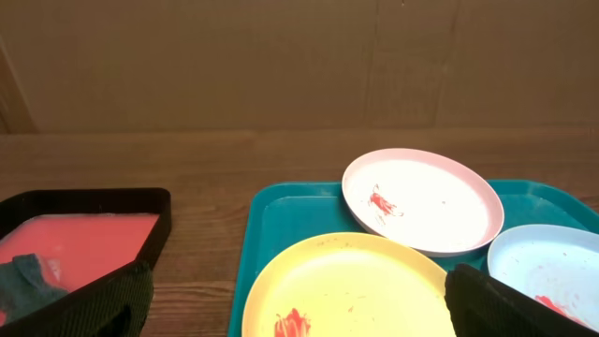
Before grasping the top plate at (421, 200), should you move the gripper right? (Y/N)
Y
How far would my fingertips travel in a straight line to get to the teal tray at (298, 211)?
The gap is 0.288m.
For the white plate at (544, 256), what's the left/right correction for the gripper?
Just about 0.252m to the right.
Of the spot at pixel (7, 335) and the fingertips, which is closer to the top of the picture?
The fingertips are nearer the top of the picture than the spot at pixel (7, 335).
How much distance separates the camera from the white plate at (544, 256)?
I'd estimate 0.311m.
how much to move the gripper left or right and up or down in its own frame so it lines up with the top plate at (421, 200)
Shift 0.154m to the right and 0.134m down.
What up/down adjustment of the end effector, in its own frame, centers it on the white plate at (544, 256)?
Go 0.145m down.
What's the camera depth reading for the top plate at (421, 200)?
Roughly 0.387m.
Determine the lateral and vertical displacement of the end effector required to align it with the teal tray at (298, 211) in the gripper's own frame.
Move 0.003m to the left and 0.143m down.
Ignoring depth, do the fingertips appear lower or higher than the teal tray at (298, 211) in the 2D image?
In the 2D image, the fingertips appear lower than the teal tray at (298, 211).
